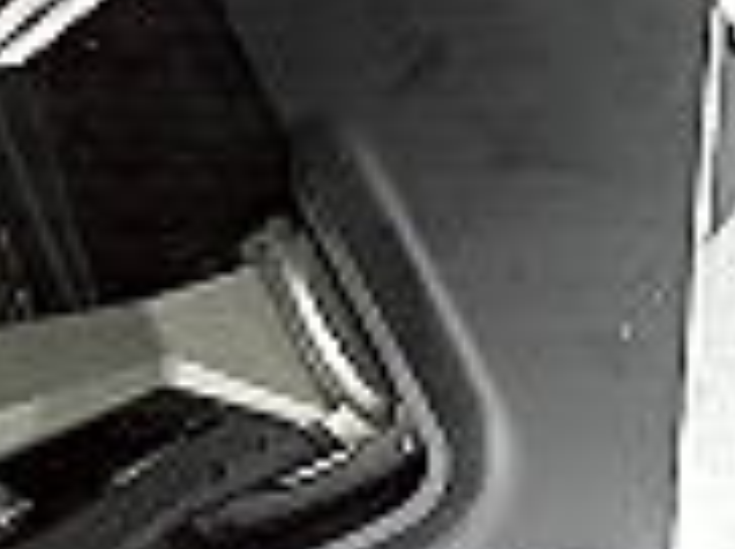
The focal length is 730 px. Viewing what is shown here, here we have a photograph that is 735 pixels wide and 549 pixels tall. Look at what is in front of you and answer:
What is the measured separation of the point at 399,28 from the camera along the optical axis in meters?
0.423

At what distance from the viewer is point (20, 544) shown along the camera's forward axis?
0.179m

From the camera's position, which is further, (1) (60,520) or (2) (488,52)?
(2) (488,52)

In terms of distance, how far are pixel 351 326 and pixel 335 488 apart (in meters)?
0.109

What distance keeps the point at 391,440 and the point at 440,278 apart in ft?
0.305

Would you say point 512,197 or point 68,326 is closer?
point 68,326

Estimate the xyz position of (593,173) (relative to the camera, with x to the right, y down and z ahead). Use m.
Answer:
(0.117, -0.053, 0.389)

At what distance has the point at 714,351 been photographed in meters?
0.675

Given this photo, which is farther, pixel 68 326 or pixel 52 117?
pixel 52 117

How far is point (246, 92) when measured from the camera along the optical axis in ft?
1.511

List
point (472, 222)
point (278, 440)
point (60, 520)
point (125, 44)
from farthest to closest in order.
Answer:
point (125, 44) → point (472, 222) → point (278, 440) → point (60, 520)

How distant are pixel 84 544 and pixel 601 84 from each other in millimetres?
329

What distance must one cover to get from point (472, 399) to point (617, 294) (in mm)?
91

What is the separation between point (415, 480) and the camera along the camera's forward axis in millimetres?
390

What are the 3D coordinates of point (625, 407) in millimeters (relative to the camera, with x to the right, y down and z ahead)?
(129, 67, 376)

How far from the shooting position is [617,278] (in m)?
0.382

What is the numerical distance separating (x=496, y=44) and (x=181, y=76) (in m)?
0.212

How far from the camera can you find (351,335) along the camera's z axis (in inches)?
14.60

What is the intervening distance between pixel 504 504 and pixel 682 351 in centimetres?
11.8

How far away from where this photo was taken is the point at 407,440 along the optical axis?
0.399 metres

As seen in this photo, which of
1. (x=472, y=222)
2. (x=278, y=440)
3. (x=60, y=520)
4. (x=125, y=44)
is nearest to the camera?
(x=60, y=520)

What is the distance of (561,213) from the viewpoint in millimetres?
391

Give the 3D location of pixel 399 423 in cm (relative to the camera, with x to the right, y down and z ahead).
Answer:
(1.7, 8.0, 39.0)
